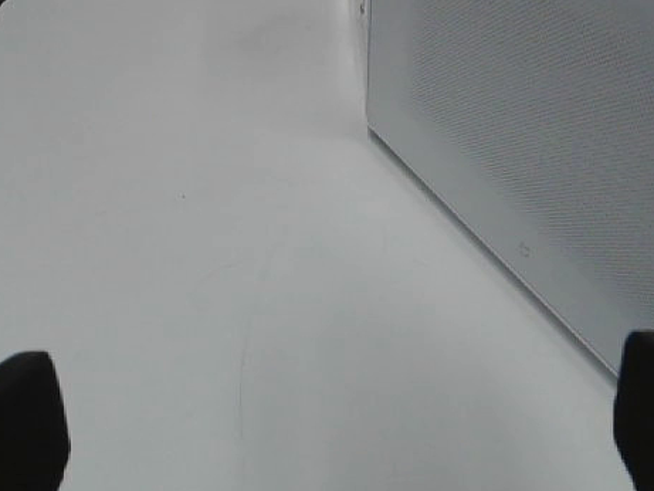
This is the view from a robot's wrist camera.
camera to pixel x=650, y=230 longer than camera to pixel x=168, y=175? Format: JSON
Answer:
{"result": false}
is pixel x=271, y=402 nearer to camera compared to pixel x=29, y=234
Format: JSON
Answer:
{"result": true}
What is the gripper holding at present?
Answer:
Nothing; it is empty.
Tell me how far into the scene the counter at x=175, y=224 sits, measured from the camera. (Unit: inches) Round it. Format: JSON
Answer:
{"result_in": 18}
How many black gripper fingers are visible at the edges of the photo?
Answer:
Two black gripper fingers are visible.
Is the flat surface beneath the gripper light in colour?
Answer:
Yes, it is light.
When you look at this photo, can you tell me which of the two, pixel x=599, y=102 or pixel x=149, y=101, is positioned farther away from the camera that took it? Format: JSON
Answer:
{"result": "pixel x=149, y=101"}
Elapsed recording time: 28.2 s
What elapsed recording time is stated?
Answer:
The stated elapsed recording time is 28.2 s.
